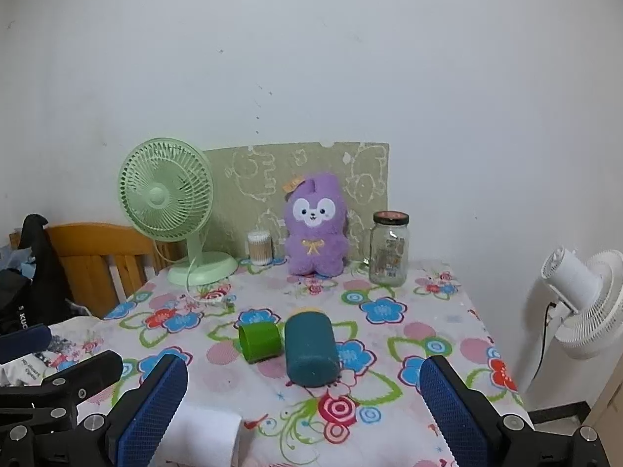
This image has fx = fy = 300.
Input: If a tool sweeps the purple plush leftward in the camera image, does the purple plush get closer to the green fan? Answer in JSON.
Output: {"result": "yes"}
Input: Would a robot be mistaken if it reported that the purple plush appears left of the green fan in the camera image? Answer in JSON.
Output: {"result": "yes"}
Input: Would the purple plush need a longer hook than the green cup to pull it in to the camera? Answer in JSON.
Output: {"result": "yes"}
